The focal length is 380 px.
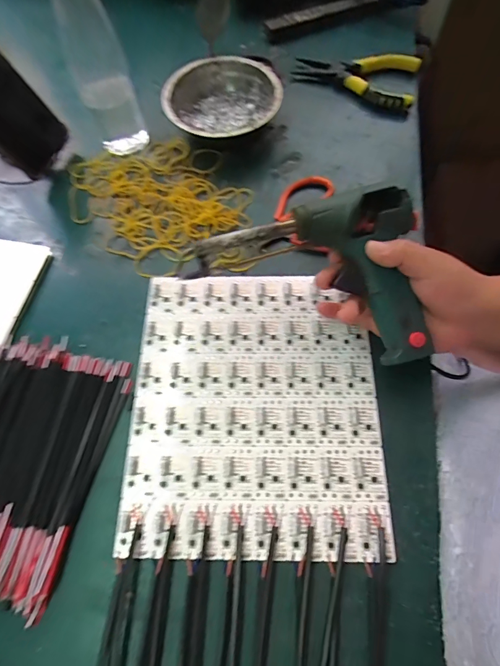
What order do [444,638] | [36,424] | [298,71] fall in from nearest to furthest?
[444,638]
[36,424]
[298,71]

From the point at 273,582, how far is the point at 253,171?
1.284 feet

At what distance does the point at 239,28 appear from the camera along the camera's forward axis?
49.2 cm

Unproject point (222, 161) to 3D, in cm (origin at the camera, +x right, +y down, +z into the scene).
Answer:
(-3.1, -19.2, 43.0)

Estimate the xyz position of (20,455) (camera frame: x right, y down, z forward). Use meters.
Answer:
(-0.178, 0.095, 0.297)

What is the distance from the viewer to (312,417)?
319 mm

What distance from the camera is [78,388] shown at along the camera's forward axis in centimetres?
32.2

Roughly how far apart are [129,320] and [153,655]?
255 millimetres

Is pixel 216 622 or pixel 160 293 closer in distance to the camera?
pixel 216 622

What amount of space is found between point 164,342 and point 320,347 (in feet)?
0.462

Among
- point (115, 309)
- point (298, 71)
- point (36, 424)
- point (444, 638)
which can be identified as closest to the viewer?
point (444, 638)

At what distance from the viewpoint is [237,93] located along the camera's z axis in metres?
0.445

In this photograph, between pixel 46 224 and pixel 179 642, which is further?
pixel 46 224

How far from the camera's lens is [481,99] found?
2.350ft

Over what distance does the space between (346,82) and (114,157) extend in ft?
0.920

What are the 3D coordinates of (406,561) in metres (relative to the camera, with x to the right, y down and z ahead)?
(0.112, 0.164, 0.274)

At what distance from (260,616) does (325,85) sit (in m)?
0.529

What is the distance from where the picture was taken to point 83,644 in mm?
263

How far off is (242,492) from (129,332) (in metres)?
0.173

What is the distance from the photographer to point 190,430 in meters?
0.318

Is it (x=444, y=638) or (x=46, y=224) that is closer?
(x=444, y=638)

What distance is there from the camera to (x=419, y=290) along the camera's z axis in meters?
0.293

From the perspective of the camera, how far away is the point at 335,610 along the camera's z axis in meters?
0.266
